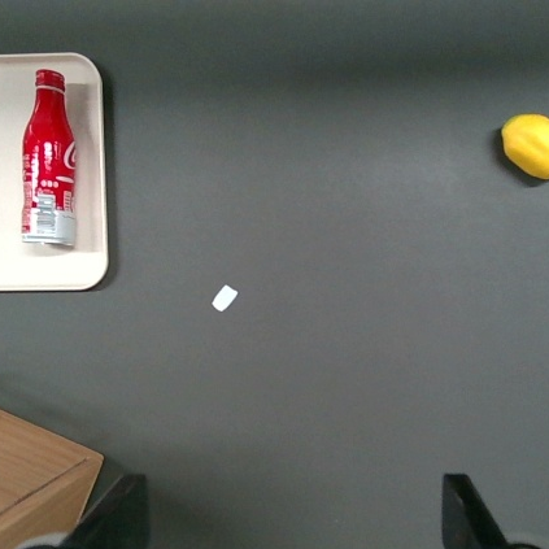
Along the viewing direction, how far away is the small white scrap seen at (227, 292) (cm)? Close to 57.9 cm.
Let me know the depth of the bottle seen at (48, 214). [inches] Approximately 21.7 in.
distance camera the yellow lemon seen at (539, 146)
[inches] 20.2 in or so.
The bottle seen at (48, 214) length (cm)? close to 18.9 cm
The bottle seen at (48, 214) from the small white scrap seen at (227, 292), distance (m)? 0.214 m
